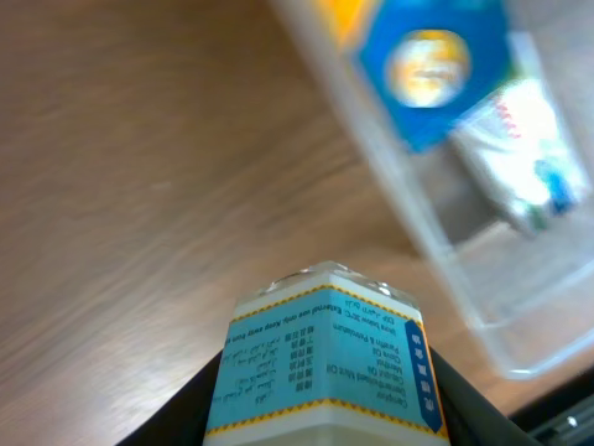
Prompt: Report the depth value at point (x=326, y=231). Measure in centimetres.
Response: about 26.0 centimetres

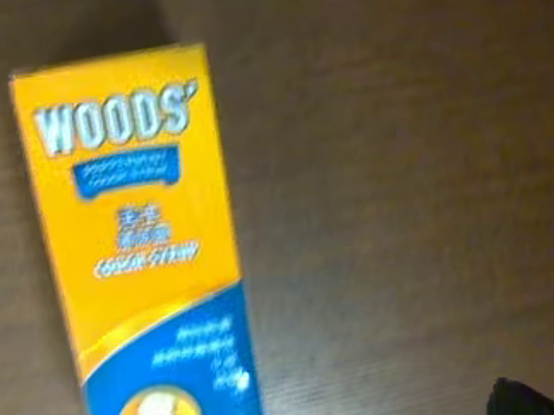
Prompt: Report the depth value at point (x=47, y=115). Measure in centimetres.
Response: about 14.9 centimetres

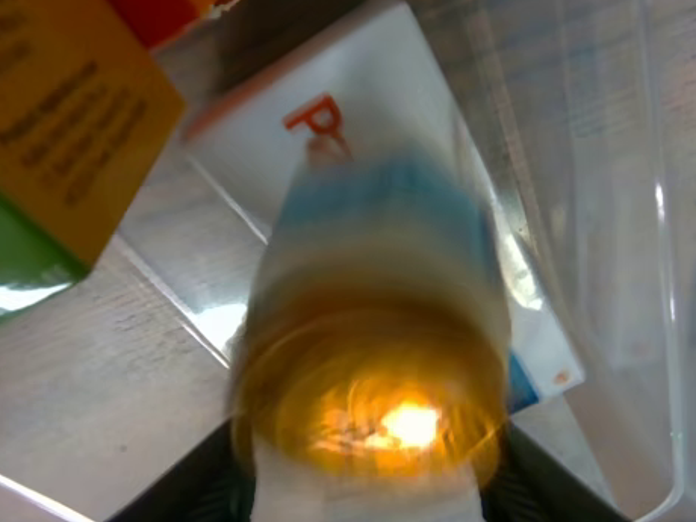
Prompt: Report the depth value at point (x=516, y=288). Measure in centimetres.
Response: about 12.5 centimetres

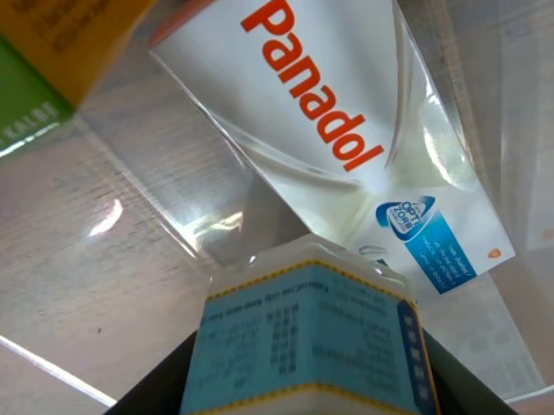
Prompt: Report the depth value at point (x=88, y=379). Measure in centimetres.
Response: about 24.2 centimetres

